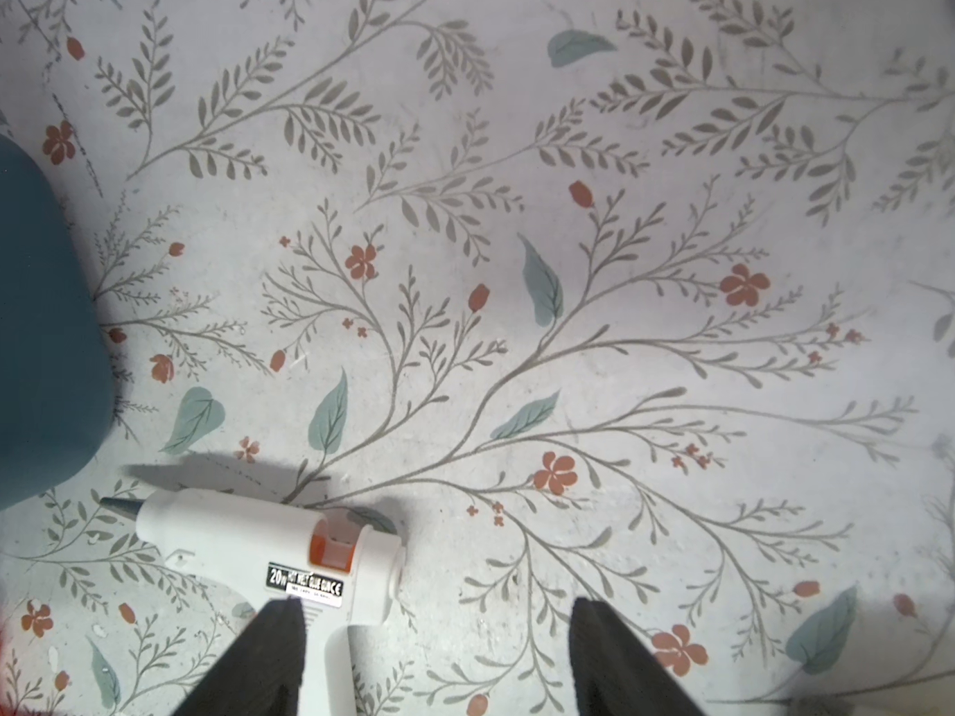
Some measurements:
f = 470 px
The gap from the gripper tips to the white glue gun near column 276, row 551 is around 9.9 cm.
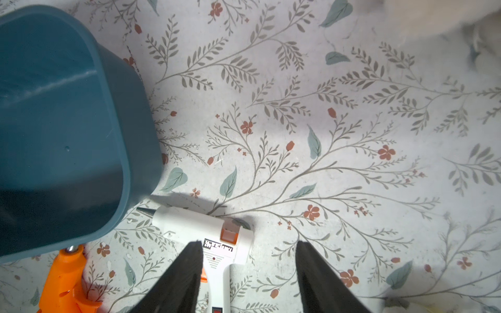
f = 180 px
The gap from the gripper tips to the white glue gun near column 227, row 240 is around 8.4 cm.
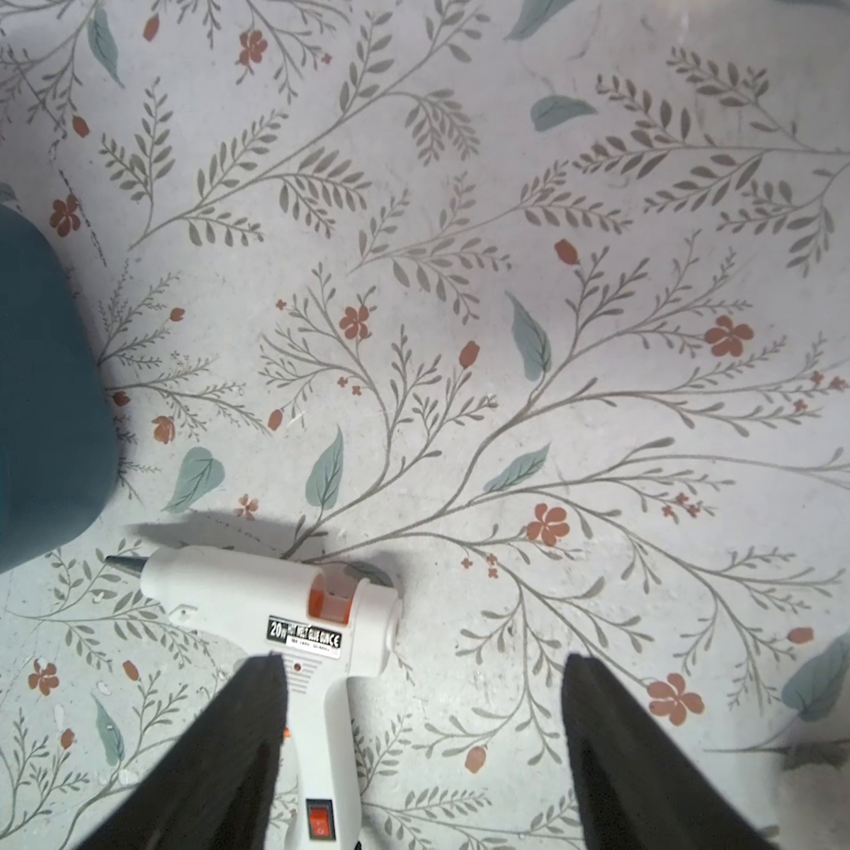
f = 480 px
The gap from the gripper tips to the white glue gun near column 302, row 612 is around 9.8 cm.
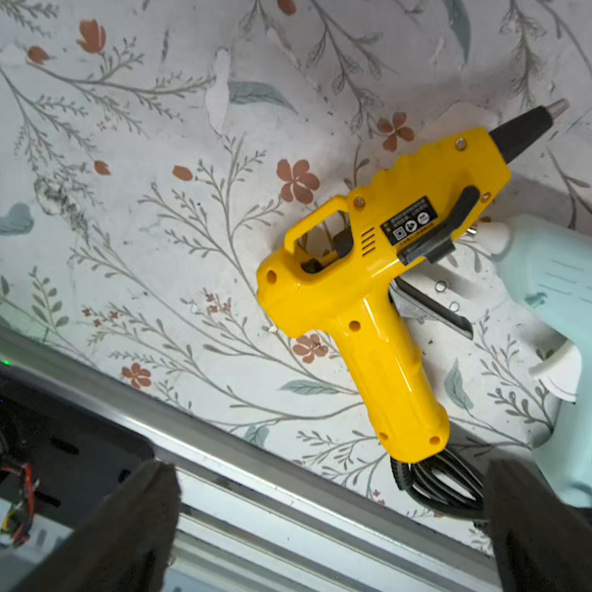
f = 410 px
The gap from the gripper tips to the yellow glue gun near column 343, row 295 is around 7.0 cm.
